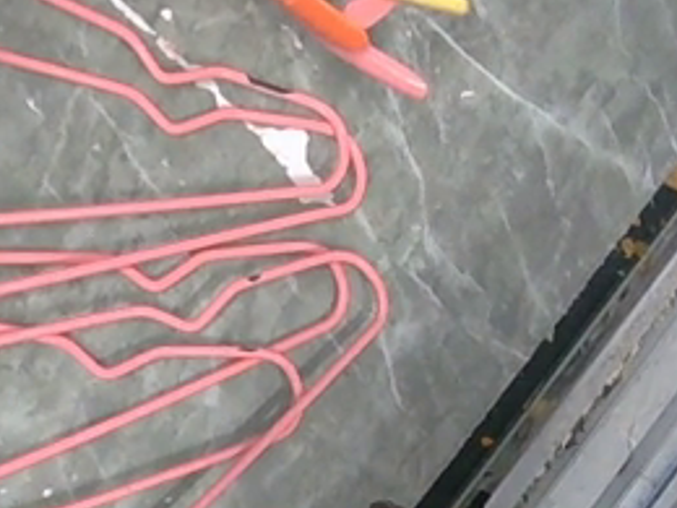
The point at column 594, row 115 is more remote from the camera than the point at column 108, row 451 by 0.09 m.
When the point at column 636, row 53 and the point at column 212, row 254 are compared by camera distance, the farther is the point at column 636, row 53.
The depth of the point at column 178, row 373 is 0.37 m.
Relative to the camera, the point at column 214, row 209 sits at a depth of 0.37 m.
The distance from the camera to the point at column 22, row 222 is 0.34 m.
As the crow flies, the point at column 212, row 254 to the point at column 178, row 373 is 0.05 m.
